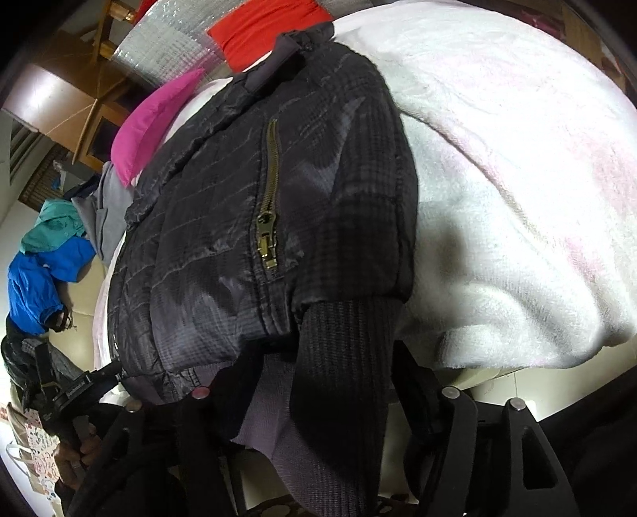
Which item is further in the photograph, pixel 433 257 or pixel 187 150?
pixel 187 150

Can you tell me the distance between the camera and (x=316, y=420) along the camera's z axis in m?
0.07

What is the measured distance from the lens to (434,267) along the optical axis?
3.83 inches

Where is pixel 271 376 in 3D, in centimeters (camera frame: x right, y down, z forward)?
(-2.7, 5.1, 12.2)

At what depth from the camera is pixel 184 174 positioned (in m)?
0.26

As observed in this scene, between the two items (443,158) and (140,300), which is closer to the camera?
(443,158)

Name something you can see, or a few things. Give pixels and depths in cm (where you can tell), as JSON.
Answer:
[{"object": "black quilted puffer jacket", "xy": [223, 222], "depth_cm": 15.5}, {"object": "blue garment", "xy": [40, 278]}, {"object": "magenta cloth", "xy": [159, 119], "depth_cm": 46.5}, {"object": "red cloth", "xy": [262, 28]}]

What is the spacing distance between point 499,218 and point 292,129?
139 mm

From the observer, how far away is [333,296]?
78 millimetres

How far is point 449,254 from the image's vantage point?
9.5 centimetres

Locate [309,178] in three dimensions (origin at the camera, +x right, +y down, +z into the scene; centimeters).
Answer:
(-0.7, -5.1, 11.6)

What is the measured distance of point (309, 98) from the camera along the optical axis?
0.488ft

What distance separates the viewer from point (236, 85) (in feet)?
0.70

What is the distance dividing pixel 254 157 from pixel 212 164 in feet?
0.25

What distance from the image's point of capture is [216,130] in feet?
0.78

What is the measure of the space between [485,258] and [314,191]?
8.5 cm

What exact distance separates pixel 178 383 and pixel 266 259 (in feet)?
0.47

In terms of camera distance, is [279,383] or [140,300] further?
[140,300]
